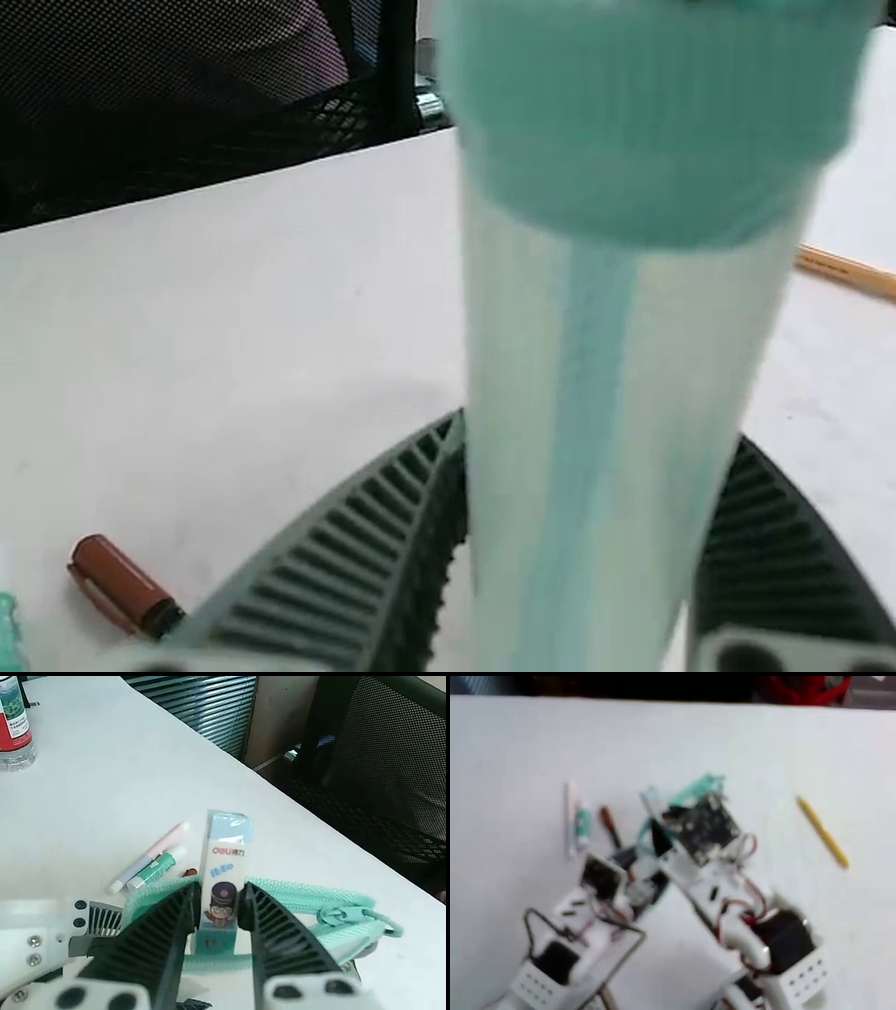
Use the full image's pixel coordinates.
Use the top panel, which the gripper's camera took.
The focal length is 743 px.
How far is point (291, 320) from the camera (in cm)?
33.9
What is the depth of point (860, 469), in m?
0.281
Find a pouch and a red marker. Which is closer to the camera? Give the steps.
Pouch: pixel (624, 382), depth ≈ 8.2 cm
Red marker: pixel (122, 583), depth ≈ 22.2 cm
Depths: 8.2 < 22.2
Closer: pouch
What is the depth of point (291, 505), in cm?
25.9
